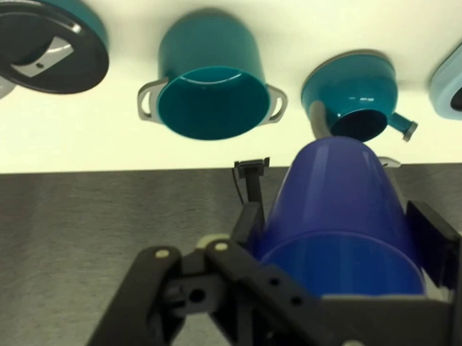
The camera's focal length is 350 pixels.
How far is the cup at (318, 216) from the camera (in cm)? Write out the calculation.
Actual size ≈ 5.9 cm
Edge pixels: (268, 216), (404, 216)
Size in pixels = 404 - 268 = 136 px
Distance = focal length · actual size / size in pixels = 350 · 5.9 / 136 = 15.2 cm
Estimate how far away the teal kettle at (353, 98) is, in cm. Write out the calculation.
Actual size ≈ 11.5 cm
Edge pixels: (336, 56), (369, 139)
Size in pixels = √((369 - 336)² + (139 - 56)²) = 89 px
Distance = focal length · actual size / size in pixels = 350 · 11.5 / 89 = 45.2 cm
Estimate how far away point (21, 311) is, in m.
0.740
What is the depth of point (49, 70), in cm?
34.8
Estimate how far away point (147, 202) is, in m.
0.848
